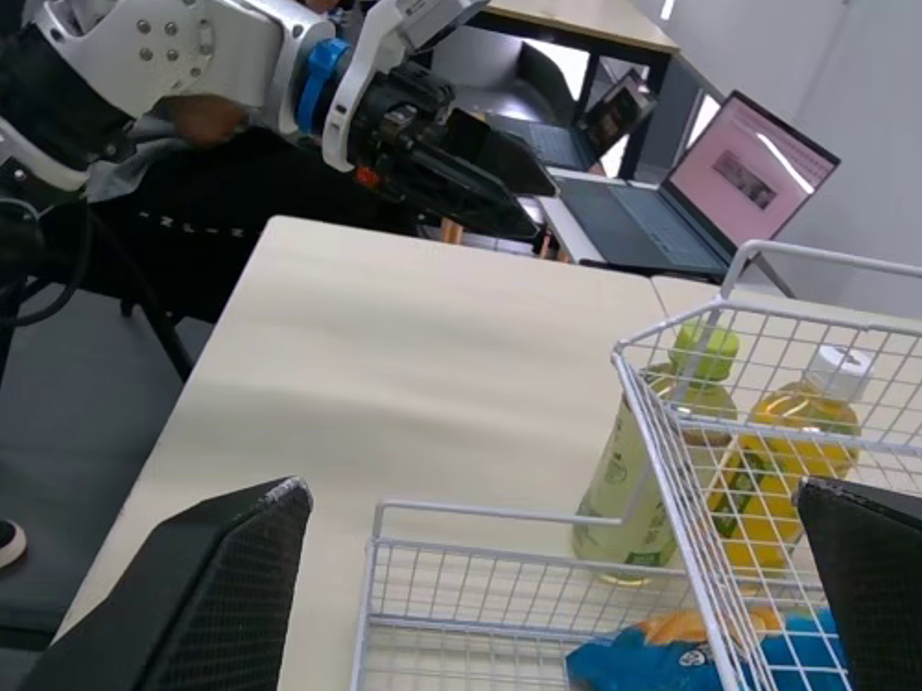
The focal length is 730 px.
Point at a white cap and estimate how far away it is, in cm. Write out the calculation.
Pixel: (838, 373)
Opposite edges: (814, 358), (863, 383)
Size in the image = √((863 - 814)² + (383 - 358)²) = 55 px
Actual size ≈ 2.5 cm
Distance = focal length · actual size / size in the image = 730 · 2.5 / 55 = 33.2 cm
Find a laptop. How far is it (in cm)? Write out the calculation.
Pixel: (751, 170)
Opposite edges: (598, 249), (814, 142)
Size in the image = √((814 - 598)² + (249 - 142)²) = 241 px
Actual size ≈ 34.3 cm
Distance = focal length · actual size / size in the image = 730 · 34.3 / 241 = 103.9 cm
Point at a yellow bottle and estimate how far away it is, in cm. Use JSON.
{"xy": [640, 540], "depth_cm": 37.3}
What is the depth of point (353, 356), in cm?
52.4
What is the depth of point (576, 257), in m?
1.011
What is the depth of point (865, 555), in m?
0.085
